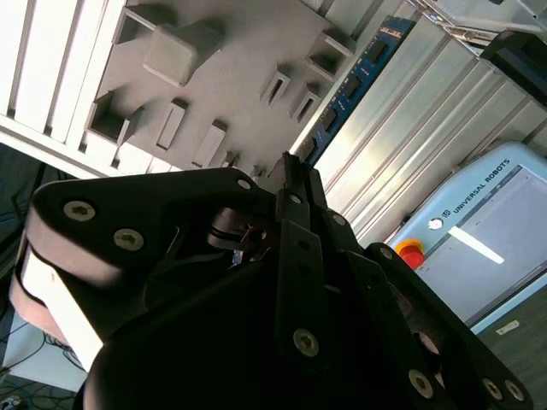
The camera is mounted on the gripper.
Q1. What's the camera depth reading for pixel x=399, y=232 (centimetres)? Round it. Return JSON.
A1. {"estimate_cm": 42}

Q2. Looking at this photo, what's the depth of pixel x=189, y=33 (centimetres)? Round it. Return JSON.
A2. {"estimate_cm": 24}

Q3. Who is nearer to the camera, pixel x=499, y=263 or pixel x=103, y=330? Return JSON.
A3. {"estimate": "pixel x=103, y=330"}

Q4. Let me check the distance from pixel x=499, y=263 to pixel x=399, y=232. (in centimetres) Round it. Return JSON.
A4. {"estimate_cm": 16}

Q5. What distance is pixel x=395, y=338 from the camera at (centimetres)? Round it. Return JSON.
A5. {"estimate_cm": 8}

Q6. Estimate depth: pixel x=111, y=33. (in centimetres) Round it. Return JSON.
A6. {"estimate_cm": 33}

Q7. What's the camera depth reading for pixel x=72, y=108 (centimetres)? Round it. Return JSON.
A7. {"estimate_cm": 37}

